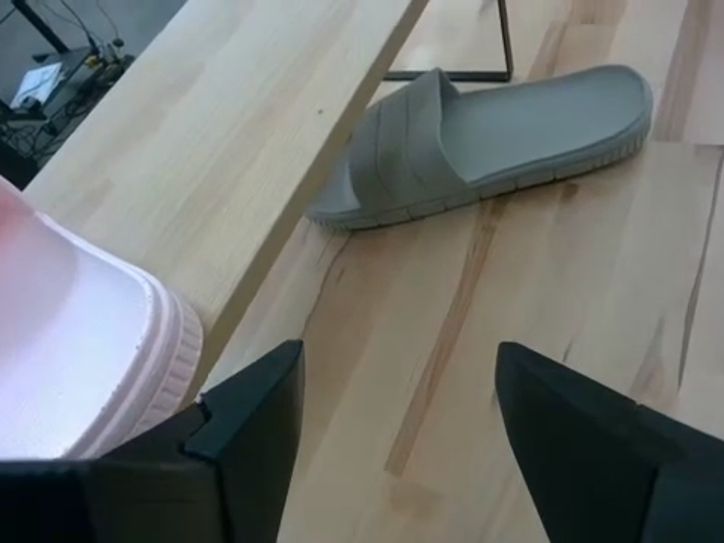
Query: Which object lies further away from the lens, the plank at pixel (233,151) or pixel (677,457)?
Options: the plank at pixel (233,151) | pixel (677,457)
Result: the plank at pixel (233,151)
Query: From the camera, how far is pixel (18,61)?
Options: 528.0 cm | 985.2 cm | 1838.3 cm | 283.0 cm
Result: 283.0 cm
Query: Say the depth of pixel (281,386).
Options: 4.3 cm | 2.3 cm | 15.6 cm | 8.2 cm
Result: 8.2 cm
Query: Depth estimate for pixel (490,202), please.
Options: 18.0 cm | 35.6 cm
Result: 35.6 cm
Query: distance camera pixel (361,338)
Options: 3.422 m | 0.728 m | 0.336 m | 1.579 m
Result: 0.336 m
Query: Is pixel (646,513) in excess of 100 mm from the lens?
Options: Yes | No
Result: No
